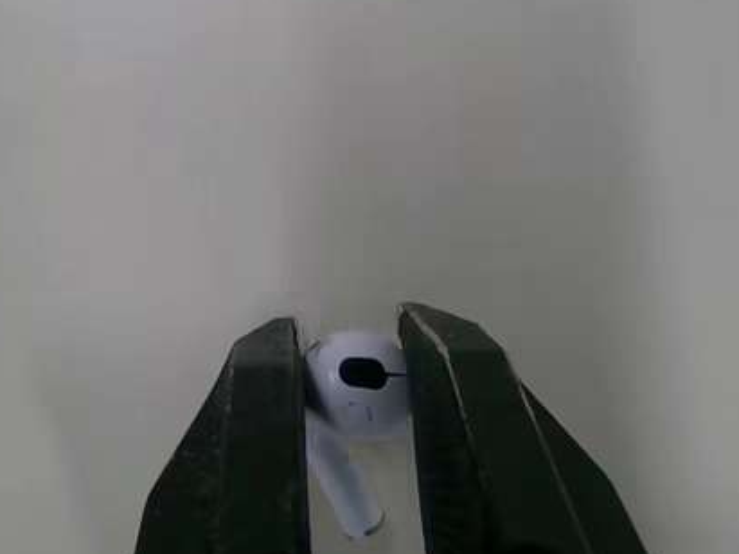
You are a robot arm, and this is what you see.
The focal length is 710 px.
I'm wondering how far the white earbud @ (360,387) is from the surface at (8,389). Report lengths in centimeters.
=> Approx. 6.2 cm.
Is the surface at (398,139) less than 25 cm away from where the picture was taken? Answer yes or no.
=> Yes.
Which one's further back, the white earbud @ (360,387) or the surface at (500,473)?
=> The white earbud @ (360,387).
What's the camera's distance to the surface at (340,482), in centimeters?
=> Approx. 11.0 cm.
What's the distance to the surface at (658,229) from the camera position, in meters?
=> Approx. 0.124 m.
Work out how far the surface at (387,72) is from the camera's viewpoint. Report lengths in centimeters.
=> Approx. 11.3 cm.
